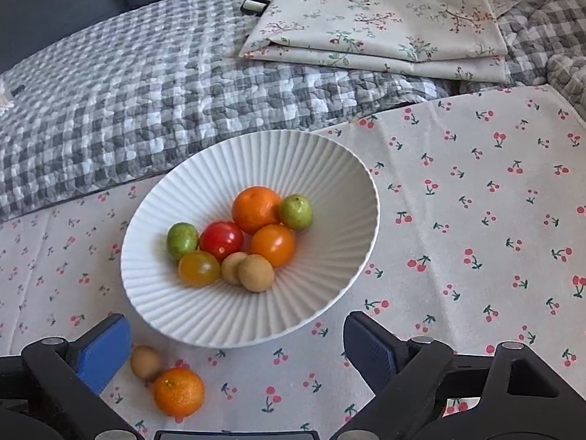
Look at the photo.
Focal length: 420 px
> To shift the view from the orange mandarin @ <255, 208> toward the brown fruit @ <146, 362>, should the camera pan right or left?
Left.
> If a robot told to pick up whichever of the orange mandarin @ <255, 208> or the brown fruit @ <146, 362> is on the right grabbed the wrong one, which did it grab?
The brown fruit.
